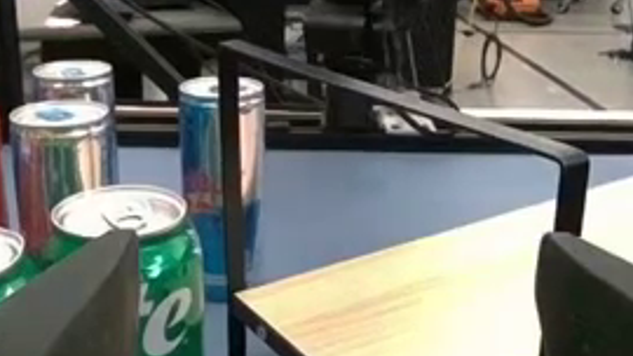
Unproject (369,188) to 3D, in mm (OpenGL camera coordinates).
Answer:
(48, -9, -707)

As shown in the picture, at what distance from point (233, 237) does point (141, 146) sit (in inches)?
18.96

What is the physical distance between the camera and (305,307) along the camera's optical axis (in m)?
0.391

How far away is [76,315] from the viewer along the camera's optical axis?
0.253 feet

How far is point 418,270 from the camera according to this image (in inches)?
17.29

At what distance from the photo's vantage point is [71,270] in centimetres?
8.6

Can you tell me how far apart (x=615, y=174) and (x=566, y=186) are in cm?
58.4

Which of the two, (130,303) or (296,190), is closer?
(130,303)

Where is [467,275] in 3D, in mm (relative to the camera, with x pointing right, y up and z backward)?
(85, -55, -437)

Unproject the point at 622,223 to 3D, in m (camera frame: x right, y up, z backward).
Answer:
(0.204, -0.030, -0.518)

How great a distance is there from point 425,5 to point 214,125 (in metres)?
0.258

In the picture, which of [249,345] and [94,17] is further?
[94,17]

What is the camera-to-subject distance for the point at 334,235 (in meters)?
0.604

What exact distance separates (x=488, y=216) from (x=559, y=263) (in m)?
0.566

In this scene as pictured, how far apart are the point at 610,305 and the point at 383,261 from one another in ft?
1.181

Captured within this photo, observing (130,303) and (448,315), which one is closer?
(130,303)

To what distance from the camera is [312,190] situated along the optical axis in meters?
0.694

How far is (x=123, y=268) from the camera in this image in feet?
0.306

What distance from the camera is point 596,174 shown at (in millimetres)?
748

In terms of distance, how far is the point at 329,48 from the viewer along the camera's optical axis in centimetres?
74.4

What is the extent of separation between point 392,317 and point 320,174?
36.1 cm

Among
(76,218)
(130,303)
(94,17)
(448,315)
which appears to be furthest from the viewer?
(94,17)

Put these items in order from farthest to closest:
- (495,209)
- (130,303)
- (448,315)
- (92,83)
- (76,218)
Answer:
(495,209) > (92,83) > (448,315) > (76,218) > (130,303)
